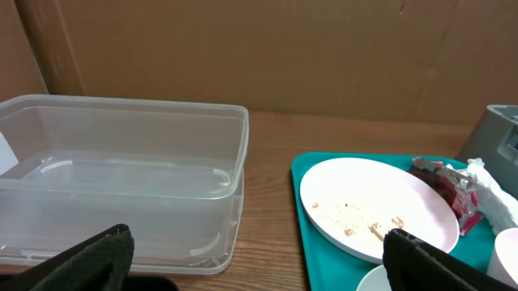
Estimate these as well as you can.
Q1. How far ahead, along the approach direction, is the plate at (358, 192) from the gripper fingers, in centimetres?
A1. 23.1

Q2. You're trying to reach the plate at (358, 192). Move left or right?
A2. right

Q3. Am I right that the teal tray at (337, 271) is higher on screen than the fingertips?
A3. no

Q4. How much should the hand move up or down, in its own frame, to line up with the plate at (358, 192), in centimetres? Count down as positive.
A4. 14.8

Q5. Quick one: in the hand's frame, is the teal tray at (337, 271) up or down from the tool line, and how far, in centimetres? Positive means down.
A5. 16.0

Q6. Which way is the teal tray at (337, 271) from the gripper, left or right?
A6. right

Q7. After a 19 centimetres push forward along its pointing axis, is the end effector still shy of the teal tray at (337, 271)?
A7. no

